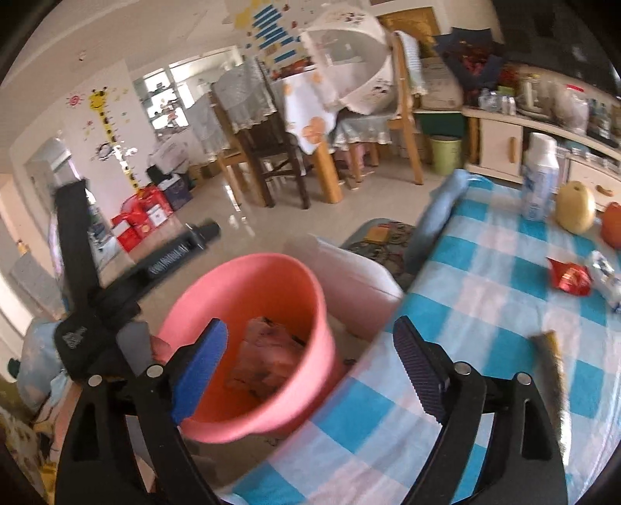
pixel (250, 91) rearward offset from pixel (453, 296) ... 70.4 cm
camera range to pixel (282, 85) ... 93.7 cm
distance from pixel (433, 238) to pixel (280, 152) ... 115.1 cm
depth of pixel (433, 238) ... 31.4 cm
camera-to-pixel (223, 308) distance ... 31.2 cm
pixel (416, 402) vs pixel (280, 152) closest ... pixel (416, 402)
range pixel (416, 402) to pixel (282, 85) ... 125.4 cm
